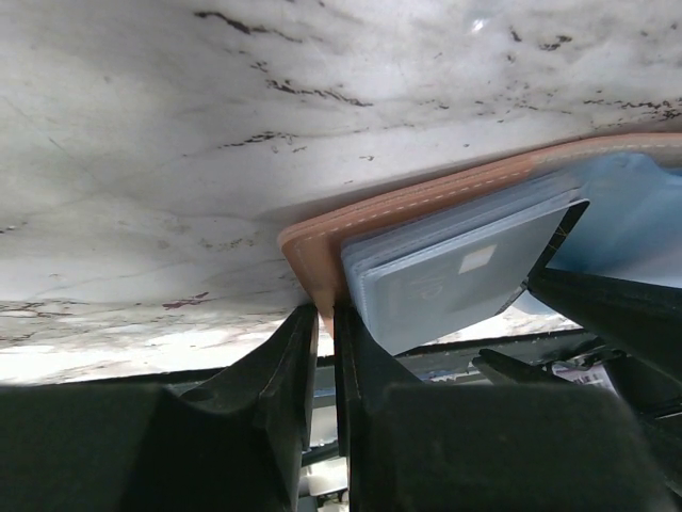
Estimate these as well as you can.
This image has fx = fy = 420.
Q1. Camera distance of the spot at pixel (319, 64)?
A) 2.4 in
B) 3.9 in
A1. A)

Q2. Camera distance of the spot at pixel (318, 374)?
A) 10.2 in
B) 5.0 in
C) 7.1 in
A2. A)

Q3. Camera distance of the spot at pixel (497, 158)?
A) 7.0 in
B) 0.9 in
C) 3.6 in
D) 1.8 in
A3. C)

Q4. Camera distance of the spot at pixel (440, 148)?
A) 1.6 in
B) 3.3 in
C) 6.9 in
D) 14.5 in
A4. B)

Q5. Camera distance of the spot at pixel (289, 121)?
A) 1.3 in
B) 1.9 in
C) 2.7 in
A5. C)

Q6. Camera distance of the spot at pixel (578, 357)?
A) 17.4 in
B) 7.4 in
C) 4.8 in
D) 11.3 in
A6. A)

